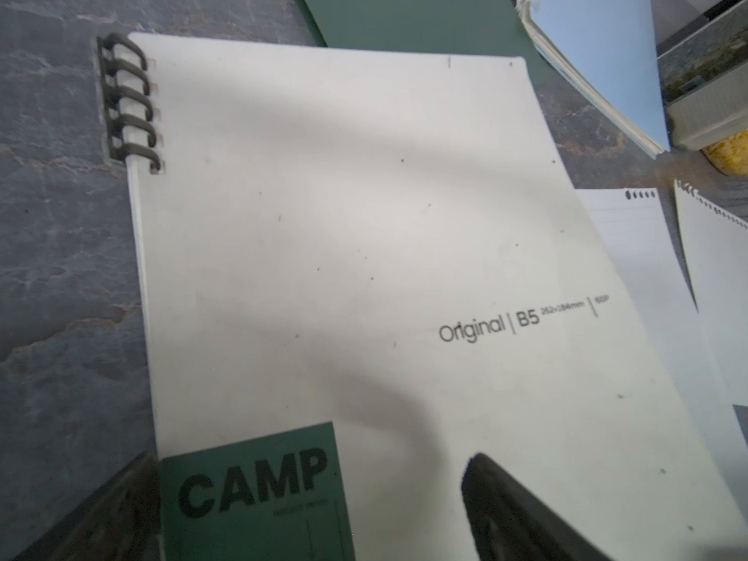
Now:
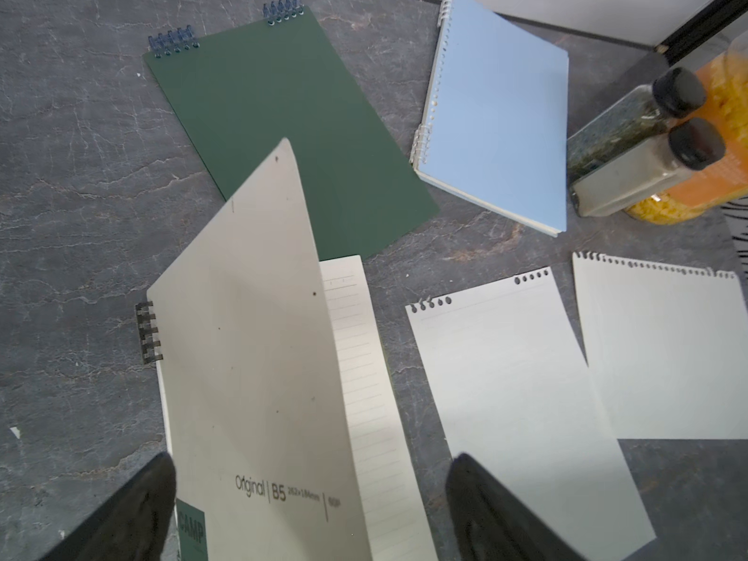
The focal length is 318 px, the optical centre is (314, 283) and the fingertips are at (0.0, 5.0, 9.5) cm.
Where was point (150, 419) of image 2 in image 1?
[99, 273]
